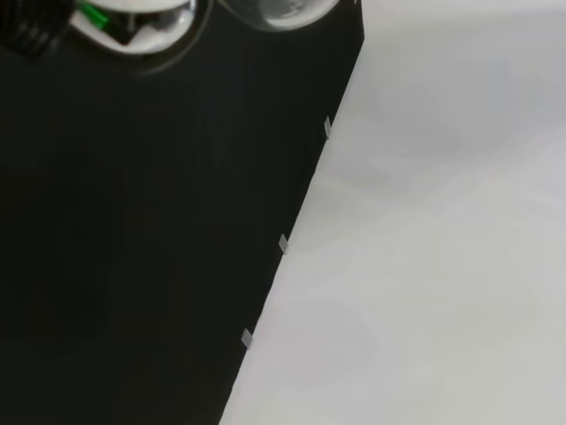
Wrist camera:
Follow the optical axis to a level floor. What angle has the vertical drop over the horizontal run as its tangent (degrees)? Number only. 21
